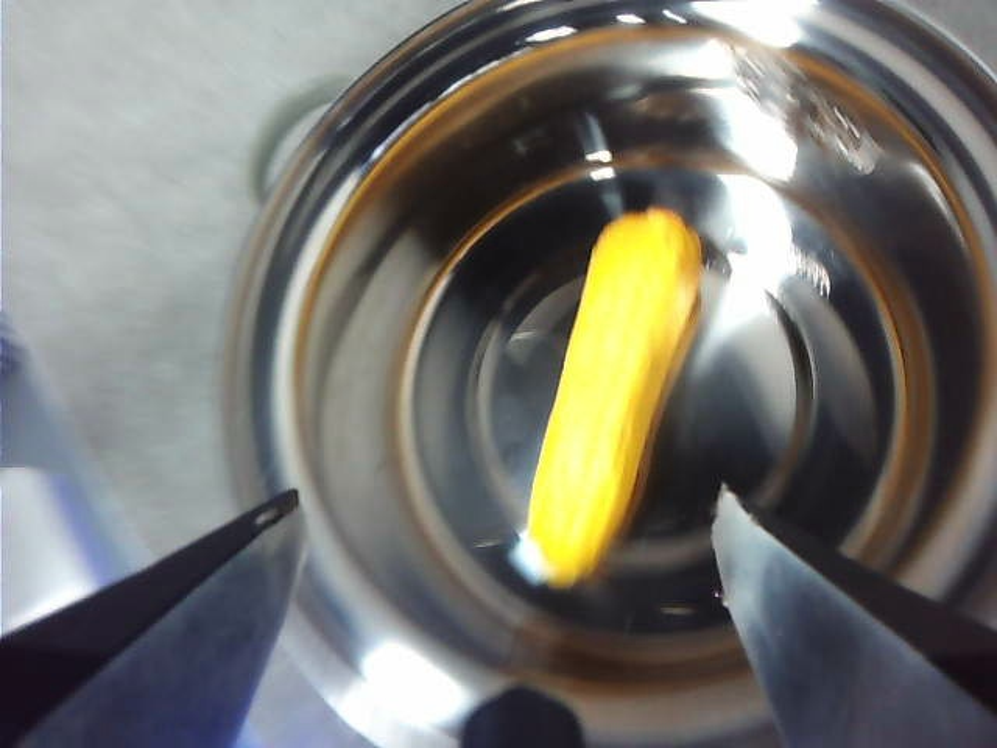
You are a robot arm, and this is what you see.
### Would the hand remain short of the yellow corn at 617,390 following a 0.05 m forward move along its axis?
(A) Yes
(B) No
(A)

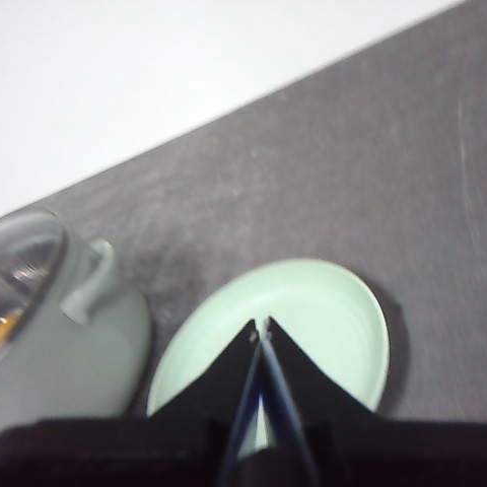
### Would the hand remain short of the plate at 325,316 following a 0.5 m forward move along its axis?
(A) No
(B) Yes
(A)

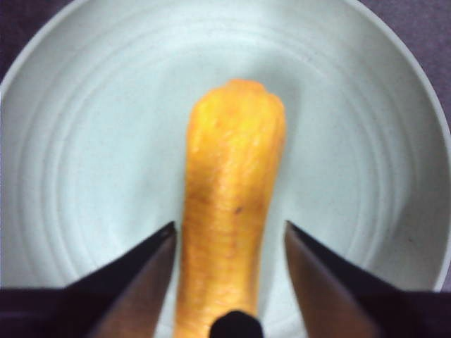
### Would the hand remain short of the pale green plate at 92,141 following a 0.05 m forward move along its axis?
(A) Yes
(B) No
(B)

